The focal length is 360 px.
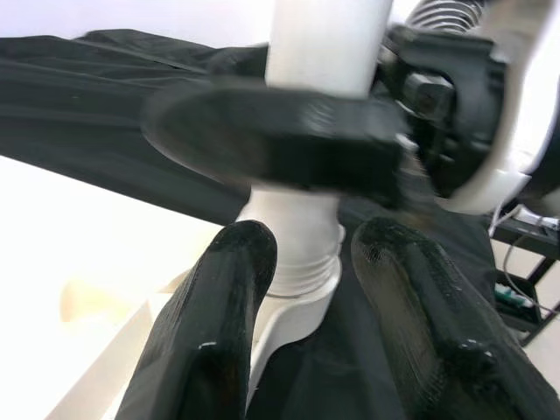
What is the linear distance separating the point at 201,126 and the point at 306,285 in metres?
0.104

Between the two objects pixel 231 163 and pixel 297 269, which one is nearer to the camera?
pixel 231 163

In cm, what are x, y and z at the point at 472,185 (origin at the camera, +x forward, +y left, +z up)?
(9.8, -5.2, 0.7)

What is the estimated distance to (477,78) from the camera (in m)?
0.091

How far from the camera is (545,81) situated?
8.7 centimetres

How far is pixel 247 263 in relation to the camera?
0.075 meters

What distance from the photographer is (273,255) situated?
0.093 m

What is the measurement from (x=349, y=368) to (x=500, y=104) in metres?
0.134

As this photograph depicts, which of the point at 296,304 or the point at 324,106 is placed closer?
the point at 324,106

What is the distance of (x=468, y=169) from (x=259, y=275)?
0.208 ft

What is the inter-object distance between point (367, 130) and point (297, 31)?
0.041m

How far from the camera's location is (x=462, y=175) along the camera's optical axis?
0.098m

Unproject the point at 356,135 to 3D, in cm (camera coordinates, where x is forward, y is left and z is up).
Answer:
(8.4, -1.7, 1.8)

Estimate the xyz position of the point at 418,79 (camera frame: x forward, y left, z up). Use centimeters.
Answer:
(9.6, -3.7, 3.6)

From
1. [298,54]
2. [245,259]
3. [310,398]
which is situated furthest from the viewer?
[310,398]

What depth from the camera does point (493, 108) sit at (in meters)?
0.091

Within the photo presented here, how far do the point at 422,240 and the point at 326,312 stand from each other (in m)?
0.133

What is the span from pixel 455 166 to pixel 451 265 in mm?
37

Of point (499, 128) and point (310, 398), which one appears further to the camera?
point (310, 398)

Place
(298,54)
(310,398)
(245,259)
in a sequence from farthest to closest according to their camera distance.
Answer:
(310,398) → (298,54) → (245,259)

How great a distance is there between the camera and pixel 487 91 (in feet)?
0.296

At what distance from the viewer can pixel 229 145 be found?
8.6cm

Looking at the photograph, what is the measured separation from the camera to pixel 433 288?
6.3 cm
